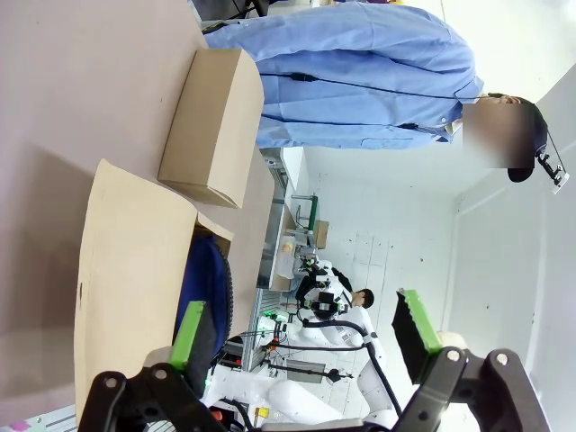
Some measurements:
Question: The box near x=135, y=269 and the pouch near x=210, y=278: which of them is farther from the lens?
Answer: the pouch

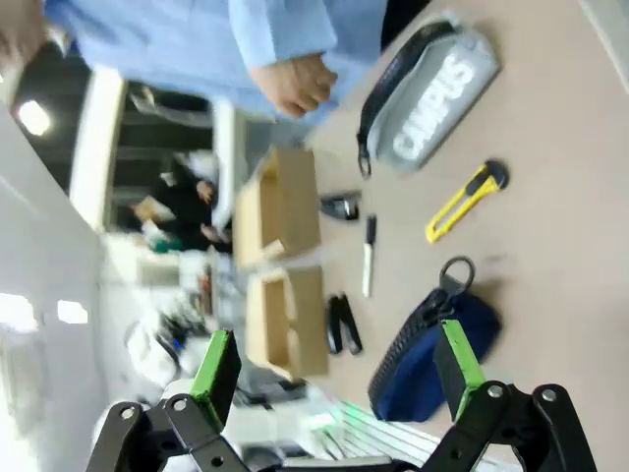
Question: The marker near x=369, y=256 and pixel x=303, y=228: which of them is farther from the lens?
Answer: pixel x=303, y=228

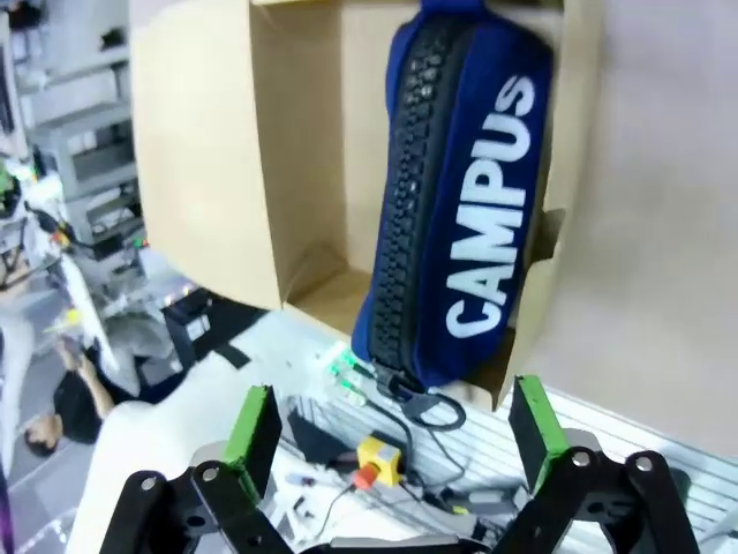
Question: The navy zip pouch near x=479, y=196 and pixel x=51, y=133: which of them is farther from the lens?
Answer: pixel x=51, y=133

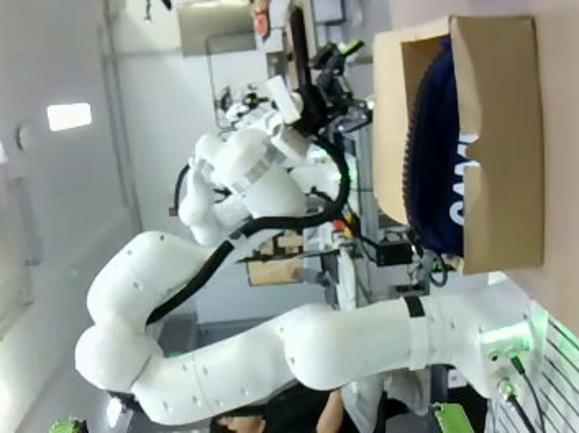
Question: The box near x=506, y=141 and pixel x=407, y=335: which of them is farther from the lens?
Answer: pixel x=407, y=335

